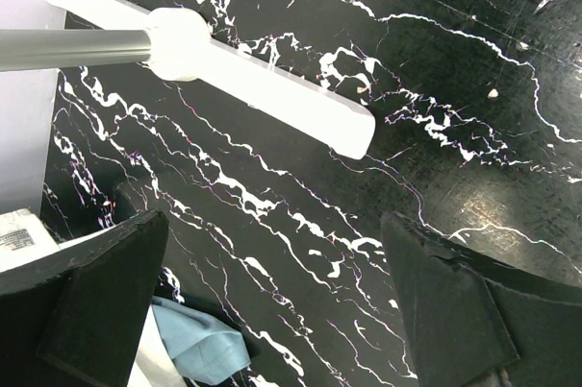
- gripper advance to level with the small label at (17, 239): 4.9 inches
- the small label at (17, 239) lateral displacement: 11.3 inches to the left
